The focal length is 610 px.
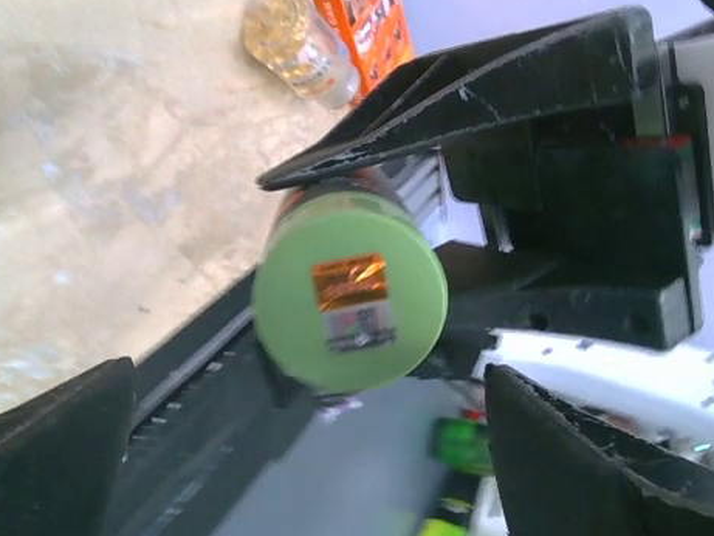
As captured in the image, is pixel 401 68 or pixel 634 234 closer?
pixel 634 234

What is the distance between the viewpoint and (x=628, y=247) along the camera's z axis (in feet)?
0.62

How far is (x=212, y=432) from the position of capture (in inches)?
16.22

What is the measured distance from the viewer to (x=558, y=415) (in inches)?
4.06

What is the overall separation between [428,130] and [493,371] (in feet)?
0.26

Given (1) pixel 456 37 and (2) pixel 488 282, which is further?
(1) pixel 456 37

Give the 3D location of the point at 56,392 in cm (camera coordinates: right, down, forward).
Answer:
(-5.6, 2.3, 10.9)

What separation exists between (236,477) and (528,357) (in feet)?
0.76

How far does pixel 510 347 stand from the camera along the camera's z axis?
1.439 feet

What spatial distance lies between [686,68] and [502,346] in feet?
0.97

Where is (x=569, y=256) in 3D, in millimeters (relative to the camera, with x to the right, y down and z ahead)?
(73, -4, 210)

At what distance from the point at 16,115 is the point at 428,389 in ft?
2.04

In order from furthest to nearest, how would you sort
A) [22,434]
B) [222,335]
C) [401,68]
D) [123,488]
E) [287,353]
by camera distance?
[222,335] → [123,488] → [401,68] → [287,353] → [22,434]

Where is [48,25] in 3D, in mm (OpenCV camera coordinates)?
(-145, -114, 277)

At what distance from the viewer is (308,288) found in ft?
0.50

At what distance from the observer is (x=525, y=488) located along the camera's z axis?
0.377ft

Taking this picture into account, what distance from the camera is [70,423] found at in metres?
0.11

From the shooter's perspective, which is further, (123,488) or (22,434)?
(123,488)

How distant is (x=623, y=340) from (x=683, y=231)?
3.7 cm

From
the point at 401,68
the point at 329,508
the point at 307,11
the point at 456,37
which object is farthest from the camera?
the point at 456,37

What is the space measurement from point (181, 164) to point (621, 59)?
27.5 centimetres

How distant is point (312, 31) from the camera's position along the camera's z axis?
1.282ft

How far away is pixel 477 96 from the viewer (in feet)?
0.58
